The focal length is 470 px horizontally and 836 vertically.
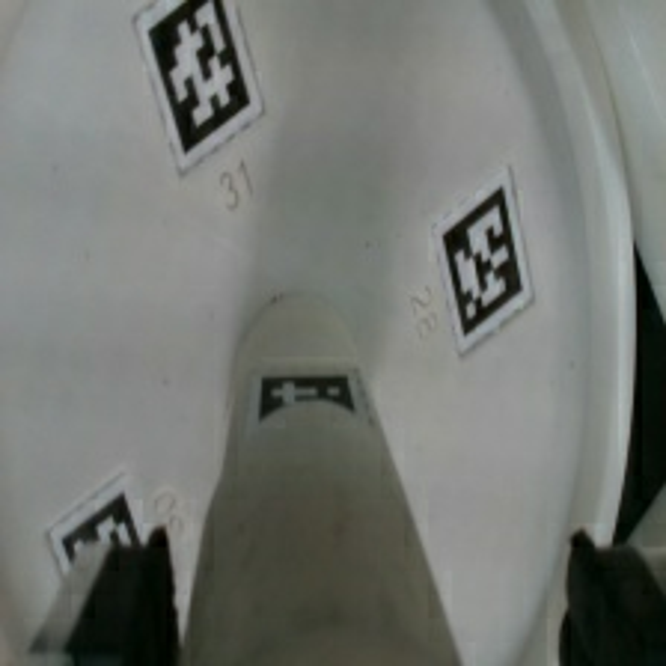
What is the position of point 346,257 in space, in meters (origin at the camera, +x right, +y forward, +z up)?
(0.003, 0.138, 0.012)

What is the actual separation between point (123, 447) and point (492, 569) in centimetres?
11.9

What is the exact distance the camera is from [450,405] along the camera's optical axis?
0.149m

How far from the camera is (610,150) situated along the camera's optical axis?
130 mm

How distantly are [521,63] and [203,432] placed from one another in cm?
11.0

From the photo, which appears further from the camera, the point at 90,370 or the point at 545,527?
the point at 545,527

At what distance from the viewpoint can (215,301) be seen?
0.438 feet

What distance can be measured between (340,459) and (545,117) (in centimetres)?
9.7

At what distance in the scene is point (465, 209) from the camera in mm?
141

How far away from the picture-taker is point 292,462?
74mm

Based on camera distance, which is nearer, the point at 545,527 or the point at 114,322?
the point at 114,322

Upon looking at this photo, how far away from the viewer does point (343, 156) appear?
133 mm

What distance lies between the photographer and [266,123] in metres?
0.129

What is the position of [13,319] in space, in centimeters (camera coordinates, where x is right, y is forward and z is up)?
(-8.7, 12.6, 0.1)

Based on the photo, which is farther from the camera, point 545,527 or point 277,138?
point 545,527

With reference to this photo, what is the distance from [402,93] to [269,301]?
0.167ft

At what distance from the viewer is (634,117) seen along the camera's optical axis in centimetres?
12.5

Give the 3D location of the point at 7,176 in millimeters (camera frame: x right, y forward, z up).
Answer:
(-85, 121, 22)

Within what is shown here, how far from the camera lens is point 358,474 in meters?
0.075

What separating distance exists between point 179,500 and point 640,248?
146mm

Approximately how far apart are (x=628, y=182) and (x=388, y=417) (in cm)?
7.8
